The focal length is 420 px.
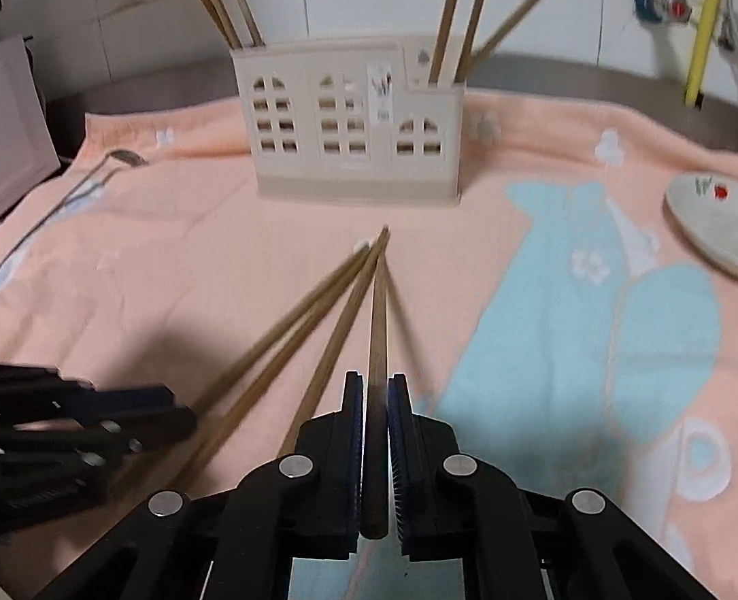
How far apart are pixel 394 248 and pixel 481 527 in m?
0.264

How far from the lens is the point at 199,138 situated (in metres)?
0.468

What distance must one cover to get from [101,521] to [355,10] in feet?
1.644

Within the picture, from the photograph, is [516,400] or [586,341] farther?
[586,341]

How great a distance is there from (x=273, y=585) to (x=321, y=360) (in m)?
0.183

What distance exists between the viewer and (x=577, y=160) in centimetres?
40.5

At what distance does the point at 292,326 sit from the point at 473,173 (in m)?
0.255

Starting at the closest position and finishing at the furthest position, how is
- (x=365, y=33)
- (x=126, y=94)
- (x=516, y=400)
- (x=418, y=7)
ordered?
(x=516, y=400) < (x=418, y=7) < (x=365, y=33) < (x=126, y=94)

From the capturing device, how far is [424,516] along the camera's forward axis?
0.072 metres

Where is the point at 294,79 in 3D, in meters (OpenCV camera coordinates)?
(-0.060, -0.175, 0.299)

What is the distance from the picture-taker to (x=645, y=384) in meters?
0.203

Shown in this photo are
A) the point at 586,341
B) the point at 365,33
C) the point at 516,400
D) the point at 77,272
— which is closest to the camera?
the point at 516,400

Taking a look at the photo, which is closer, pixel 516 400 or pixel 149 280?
pixel 516 400

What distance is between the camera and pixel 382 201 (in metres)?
0.362

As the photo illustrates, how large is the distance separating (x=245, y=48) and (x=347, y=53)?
9.2 cm

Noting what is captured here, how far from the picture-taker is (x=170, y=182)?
0.424m

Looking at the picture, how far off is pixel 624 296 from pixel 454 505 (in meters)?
0.253

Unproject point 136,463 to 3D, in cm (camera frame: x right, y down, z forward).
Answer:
(-12.3, 8.8, 18.6)

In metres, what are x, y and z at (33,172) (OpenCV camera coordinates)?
(-0.515, -0.188, 0.467)

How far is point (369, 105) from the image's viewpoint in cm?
30.4

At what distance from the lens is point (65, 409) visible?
6.24 inches

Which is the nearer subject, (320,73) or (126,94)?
(320,73)

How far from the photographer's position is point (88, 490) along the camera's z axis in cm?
10.2
